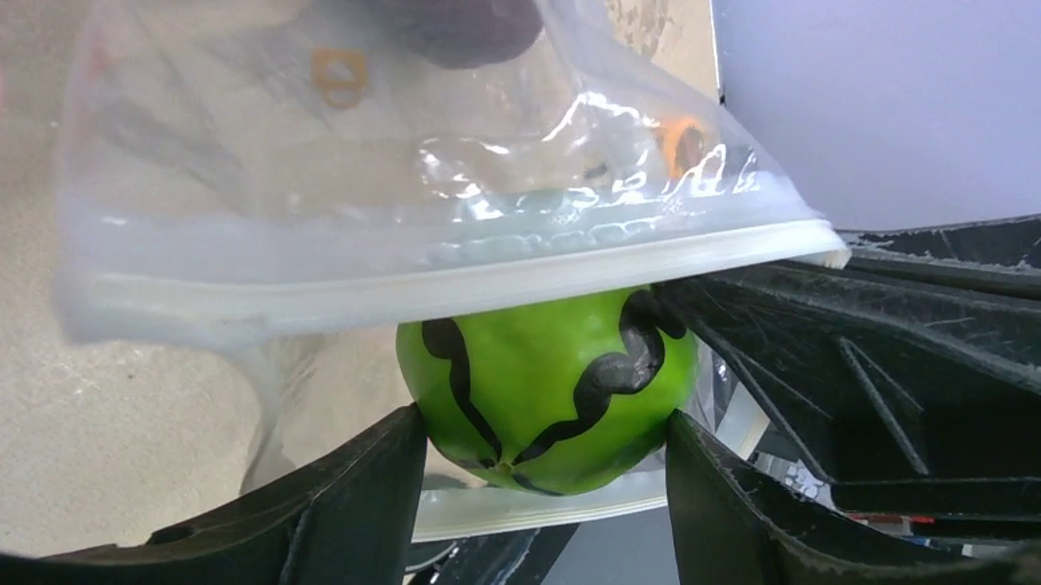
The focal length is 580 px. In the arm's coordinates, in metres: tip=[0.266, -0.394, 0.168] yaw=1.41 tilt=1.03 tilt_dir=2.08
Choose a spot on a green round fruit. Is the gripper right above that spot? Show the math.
Green round fruit: pixel (552, 381)
Spot straight below the gripper: (545, 418)
Gap right in the picture ≈ -0.021 m
Gap up in the picture ≈ 0.021 m
Picture right, in the arm's axes = (cos(yaw), sin(yaw)) = (cos(1.41), sin(1.41)) = (0.160, 0.987)
Picture up, in the arm's axes = (-sin(yaw), cos(yaw)) = (-0.987, 0.160)
Move = gap right × picture right + gap up × picture up = -0.021 × (0.160, 0.987) + 0.021 × (-0.987, 0.160) = (-0.024, -0.017) m
Goal = tip + move = (0.266, -0.394) + (-0.024, -0.017) = (0.242, -0.411) m
Length of the move = √((-0.024)² + (-0.017)²) = 0.029 m
Lined up (within 0.02 m)? 0.029 ≥ 0.02, so no
